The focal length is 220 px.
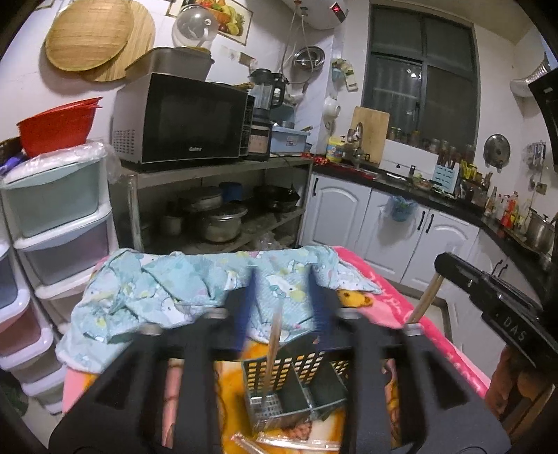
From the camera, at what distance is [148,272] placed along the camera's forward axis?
397mm

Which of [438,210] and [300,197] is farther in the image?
[300,197]

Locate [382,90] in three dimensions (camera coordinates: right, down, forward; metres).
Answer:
(0.989, -1.259, 1.600)

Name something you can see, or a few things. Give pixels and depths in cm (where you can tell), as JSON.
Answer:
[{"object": "crumpled light blue cloth", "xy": [174, 290], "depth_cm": 38.2}, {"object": "wooden chopstick", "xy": [274, 335]}, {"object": "microwave", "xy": [181, 118], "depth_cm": 52.6}, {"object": "perforated metal utensil caddy", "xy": [307, 363], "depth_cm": 23.4}]

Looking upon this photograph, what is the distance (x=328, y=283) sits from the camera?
51.3 centimetres

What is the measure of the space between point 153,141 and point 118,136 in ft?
0.73

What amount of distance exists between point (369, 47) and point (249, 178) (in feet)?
5.58

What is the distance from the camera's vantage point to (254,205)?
1.41 m

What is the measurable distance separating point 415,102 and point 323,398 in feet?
7.17

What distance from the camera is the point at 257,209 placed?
4.415ft

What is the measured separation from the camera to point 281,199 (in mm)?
1345

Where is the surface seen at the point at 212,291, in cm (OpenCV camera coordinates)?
(-12.6, 13.0, 38.3)

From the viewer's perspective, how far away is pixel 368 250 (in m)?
1.39

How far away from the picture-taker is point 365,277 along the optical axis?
577 millimetres

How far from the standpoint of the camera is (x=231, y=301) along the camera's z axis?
86mm

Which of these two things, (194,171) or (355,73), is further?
(355,73)

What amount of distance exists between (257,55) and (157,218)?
46.10 inches

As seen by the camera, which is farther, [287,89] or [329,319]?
[287,89]
